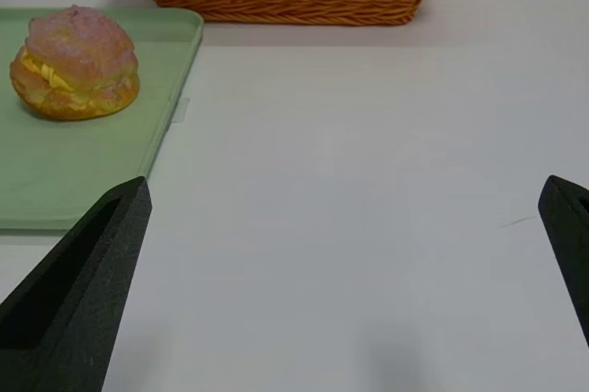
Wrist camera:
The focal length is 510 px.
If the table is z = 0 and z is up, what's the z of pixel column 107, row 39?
0.046 meters
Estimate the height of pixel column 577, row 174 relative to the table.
0.000 meters
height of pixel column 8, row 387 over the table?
0.125 meters
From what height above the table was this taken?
0.185 meters
